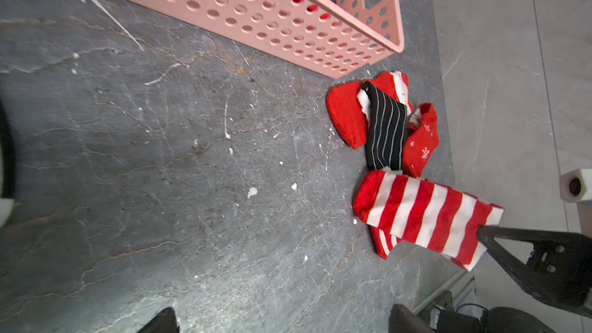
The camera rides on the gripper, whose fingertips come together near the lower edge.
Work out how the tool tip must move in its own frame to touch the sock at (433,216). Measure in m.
0.175 m right, 0.056 m down and 0.165 m forward

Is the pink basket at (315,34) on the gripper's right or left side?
right

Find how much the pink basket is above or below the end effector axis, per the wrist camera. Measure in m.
0.114 m up

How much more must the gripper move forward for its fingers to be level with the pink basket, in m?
0.181 m

